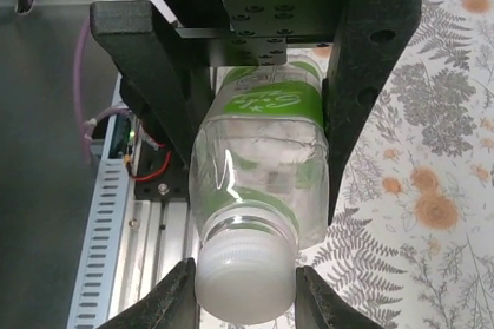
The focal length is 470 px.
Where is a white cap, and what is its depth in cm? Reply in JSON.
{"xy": [245, 264], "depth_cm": 13.6}
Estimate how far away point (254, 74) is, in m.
0.213
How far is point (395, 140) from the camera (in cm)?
56.0
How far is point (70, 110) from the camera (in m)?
0.606
